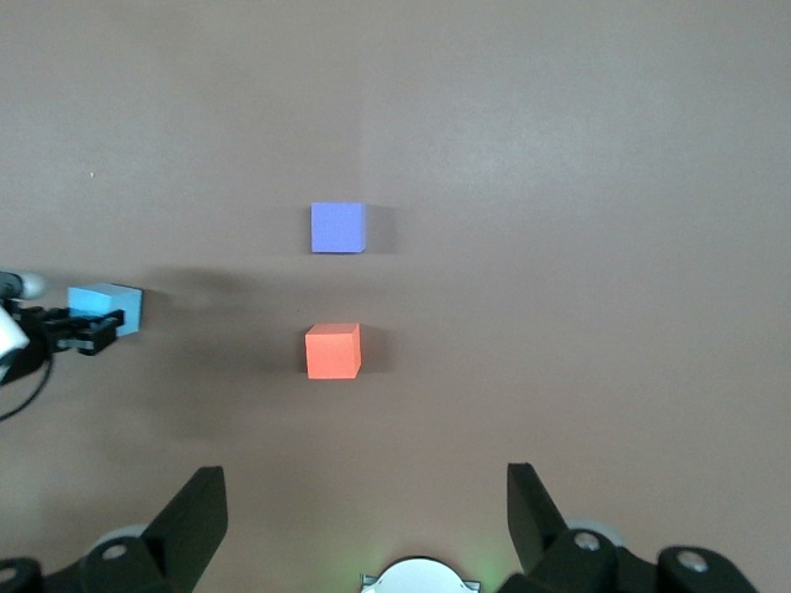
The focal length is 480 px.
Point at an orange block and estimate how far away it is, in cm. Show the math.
Location: (330, 342)
Edges: (333, 324), (333, 378)
Size in the image = 378 − 324 = 54 px
True size ≈ 7.2 cm
Depth = focal length × true size / size in the image = 480 × 7.2 / 54 = 64.0 cm
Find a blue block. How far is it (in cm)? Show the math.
Location: (336, 221)
Edges: (312, 227), (365, 227)
Size in the image = 365 − 312 = 53 px
True size ≈ 6.6 cm
Depth = focal length × true size / size in the image = 480 × 6.6 / 53 = 59.8 cm
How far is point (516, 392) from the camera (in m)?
0.674
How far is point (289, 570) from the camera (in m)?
0.753
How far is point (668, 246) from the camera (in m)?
0.623
